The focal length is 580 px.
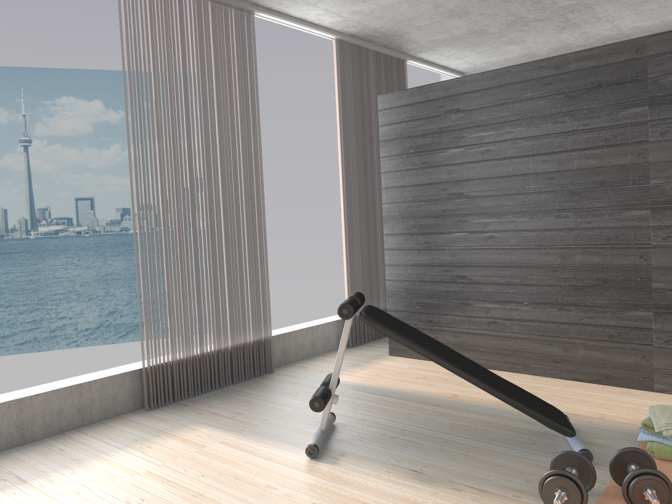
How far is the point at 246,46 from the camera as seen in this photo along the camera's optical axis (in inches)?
169

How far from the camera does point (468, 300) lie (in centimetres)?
434

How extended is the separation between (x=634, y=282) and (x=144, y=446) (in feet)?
9.89

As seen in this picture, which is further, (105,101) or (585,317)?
(105,101)

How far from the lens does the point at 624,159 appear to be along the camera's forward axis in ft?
11.7

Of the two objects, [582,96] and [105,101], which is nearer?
[582,96]

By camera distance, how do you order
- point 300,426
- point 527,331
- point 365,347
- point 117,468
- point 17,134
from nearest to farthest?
1. point 117,468
2. point 300,426
3. point 527,331
4. point 365,347
5. point 17,134

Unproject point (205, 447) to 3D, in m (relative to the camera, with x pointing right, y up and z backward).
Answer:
(-0.68, -1.01, -3.03)

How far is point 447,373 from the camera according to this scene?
13.8ft

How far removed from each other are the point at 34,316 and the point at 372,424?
103ft

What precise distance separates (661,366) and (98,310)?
31.5m

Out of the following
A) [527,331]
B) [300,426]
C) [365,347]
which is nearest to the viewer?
[300,426]

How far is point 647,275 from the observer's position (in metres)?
3.54

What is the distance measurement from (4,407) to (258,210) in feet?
6.82

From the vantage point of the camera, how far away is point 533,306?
4013mm

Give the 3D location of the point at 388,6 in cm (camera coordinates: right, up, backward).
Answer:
(41, 189, -447)

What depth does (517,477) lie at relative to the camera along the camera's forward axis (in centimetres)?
250

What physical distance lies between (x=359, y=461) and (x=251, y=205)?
7.22ft

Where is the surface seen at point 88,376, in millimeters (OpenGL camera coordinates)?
(-1520, -765, -3579)

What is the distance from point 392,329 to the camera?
2795 millimetres

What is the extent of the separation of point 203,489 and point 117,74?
32511 mm

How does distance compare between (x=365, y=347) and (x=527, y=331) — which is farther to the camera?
(x=365, y=347)

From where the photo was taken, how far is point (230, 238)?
4215 mm
